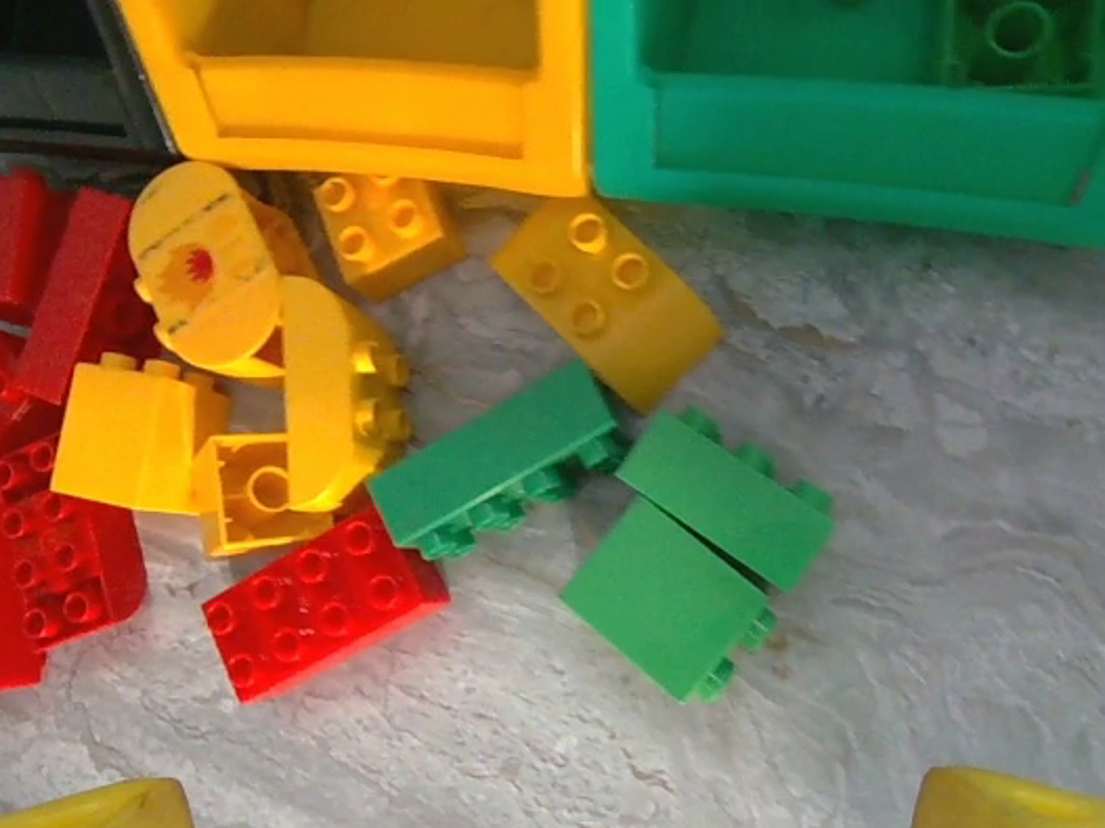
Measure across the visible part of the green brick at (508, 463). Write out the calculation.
Actual size ≈ 6.3 cm
Endpoints: (391, 533), (606, 406)
Size in pixels = √((606 - 391)² + (533 - 406)²) = 250 px
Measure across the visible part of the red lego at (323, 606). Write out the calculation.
Actual size ≈ 3.2 cm
Endpoints: (293, 551), (349, 654)
Size in pixels = √((349 - 293)² + (654 - 551)²) = 117 px
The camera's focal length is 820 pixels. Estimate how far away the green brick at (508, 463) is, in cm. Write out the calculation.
Distance = focal length · actual size / size in pixels = 820 · 6.3 / 250 = 20.7 cm
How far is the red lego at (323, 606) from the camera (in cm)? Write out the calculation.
Distance = focal length · actual size / size in pixels = 820 · 3.2 / 117 = 22.4 cm
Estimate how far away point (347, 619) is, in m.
0.218
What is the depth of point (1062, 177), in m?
0.168
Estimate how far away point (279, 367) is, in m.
0.233
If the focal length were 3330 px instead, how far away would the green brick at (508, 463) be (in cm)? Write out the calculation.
Distance = focal length · actual size / size in pixels = 3330 · 6.3 / 250 = 83.9 cm
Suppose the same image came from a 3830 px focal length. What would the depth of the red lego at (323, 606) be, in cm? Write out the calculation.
Distance = focal length · actual size / size in pixels = 3830 · 3.2 / 117 = 104.8 cm
